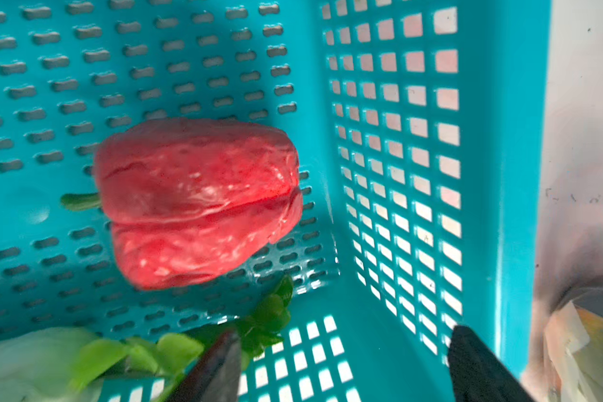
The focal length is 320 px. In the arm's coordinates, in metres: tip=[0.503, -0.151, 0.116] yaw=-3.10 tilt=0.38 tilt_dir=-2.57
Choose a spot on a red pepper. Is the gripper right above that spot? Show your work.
Red pepper: at (199, 199)
Going straight down, the gripper lands at: (285, 201)
Error right in the picture ≈ -0.039 m
Error up in the picture ≈ 0.029 m
Picture right, in the arm's axes = (cos(yaw), sin(yaw)) = (cos(-3.10), sin(-3.10)) = (-0.999, -0.042)
Picture up, in the arm's axes = (-sin(yaw), cos(yaw)) = (0.042, -0.999)
Move = error right × picture right + error up × picture up = -0.039 × (-0.999, -0.042) + 0.029 × (0.042, -0.999) = (0.040, -0.027) m
Target = tip + move = (0.503, -0.151) + (0.040, -0.027) = (0.543, -0.178) m
Distance to move = √(0.040² + (-0.027)²) = 0.048 m
Lined up (within 0.02 m)? 0.048 ≥ 0.02, so no
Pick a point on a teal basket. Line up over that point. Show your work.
Teal basket: at (519, 90)
Going straight down, the gripper lands at: (285, 201)
Error right in the picture ≈ 0.048 m
Error up in the picture ≈ 0.067 m
Picture right, in the arm's axes = (cos(yaw), sin(yaw)) = (cos(-3.10), sin(-3.10)) = (-0.999, -0.042)
Picture up, in the arm's axes = (-sin(yaw), cos(yaw)) = (0.042, -0.999)
Move = error right × picture right + error up × picture up = 0.048 × (-0.999, -0.042) + 0.067 × (0.042, -0.999) = (-0.045, -0.069) m
Target = tip + move = (0.503, -0.151) + (-0.045, -0.069) = (0.458, -0.220) m
Distance to move = √((-0.045)² + (-0.069)²) = 0.082 m
Lined up before the move (within 0.02 m)? 0.082 ≥ 0.02, so no
